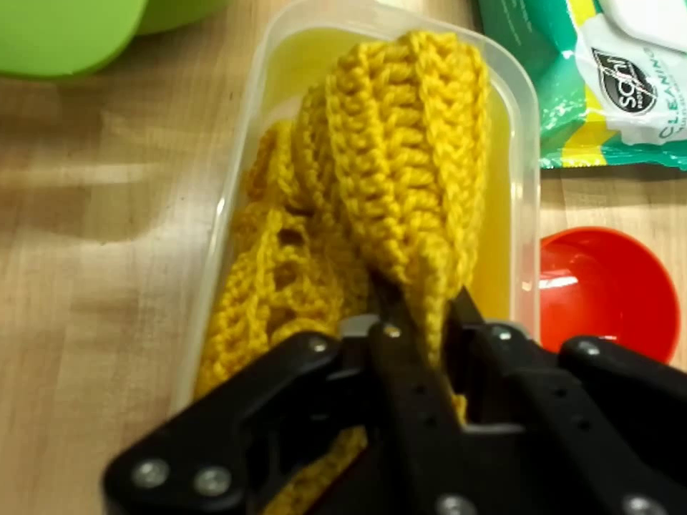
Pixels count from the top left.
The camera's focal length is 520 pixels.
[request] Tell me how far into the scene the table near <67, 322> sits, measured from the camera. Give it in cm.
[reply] 21.0
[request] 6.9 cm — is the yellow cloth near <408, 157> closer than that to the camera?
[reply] nope
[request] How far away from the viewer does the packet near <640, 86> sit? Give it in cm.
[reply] 25.7
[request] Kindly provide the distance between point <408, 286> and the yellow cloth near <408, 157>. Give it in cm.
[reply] 3.8
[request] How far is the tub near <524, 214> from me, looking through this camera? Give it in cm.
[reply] 20.1
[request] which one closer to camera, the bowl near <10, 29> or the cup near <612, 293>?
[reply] bowl
